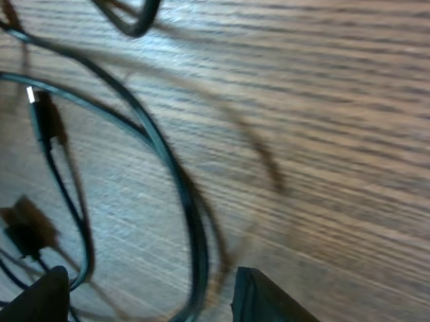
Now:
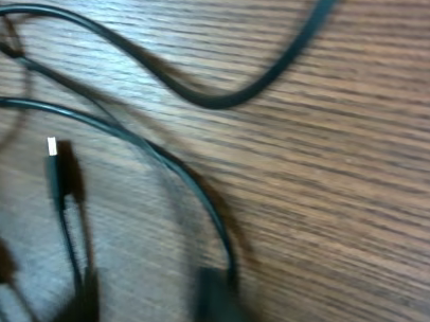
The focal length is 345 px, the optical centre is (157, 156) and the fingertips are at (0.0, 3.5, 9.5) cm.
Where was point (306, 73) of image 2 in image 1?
out of view
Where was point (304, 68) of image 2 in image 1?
out of view
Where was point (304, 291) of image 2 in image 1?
[252, 205]
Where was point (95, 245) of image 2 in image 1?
[80, 175]
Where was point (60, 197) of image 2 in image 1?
[45, 139]
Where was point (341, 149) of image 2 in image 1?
[274, 66]
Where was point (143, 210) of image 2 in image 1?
[113, 140]
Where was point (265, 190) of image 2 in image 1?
[211, 112]
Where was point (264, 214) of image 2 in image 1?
[211, 135]
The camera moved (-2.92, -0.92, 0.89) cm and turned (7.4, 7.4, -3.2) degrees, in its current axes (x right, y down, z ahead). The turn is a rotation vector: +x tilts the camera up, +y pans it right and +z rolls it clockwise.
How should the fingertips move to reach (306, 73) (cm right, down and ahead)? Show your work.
Match in image 1: out of view, so can't triangulate
Depth by eye ~ 9.6 cm
Right of the camera = (x - centre x) * depth / focal length = (306 - 157) * 9.6 / 345 = 4.1 cm
Down from the camera = (y - centre y) * depth / focal length = (73 - 156) * 9.6 / 345 = -2.3 cm
From the fingertips = (right, down, depth) - fingertips = (4.1, -2.3, 9.6) - (0.0, 3.5, 9.5) = (4.1, -5.8, 0.1) cm
Between the fingers? no
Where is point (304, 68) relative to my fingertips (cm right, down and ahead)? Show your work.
Match in image 1: out of view, so can't triangulate
Depth by eye ~ 9.6 cm
Right of the camera = (x - centre x) * depth / focal length = (304 - 157) * 9.6 / 345 = 4.1 cm
Down from the camera = (y - centre y) * depth / focal length = (68 - 156) * 9.6 / 345 = -2.4 cm
From the fingertips = (right, down, depth) - fingertips = (4.1, -2.4, 9.6) - (0.0, 3.5, 9.5) = (4.1, -5.9, 0.1) cm
Between the fingers? no
